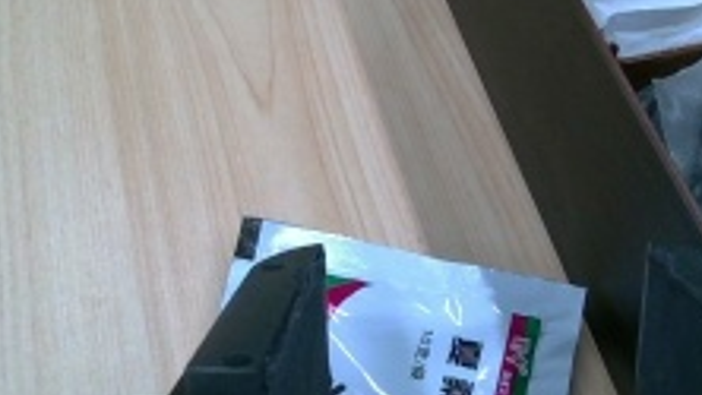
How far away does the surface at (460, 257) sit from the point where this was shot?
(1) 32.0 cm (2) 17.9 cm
2
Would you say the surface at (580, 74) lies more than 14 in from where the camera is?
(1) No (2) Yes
1
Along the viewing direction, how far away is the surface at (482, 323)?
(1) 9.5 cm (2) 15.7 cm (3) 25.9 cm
2
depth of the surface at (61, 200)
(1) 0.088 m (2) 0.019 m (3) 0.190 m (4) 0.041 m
3
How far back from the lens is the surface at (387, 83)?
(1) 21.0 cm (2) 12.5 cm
1
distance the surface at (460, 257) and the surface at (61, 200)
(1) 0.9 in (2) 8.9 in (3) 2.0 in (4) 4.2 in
4
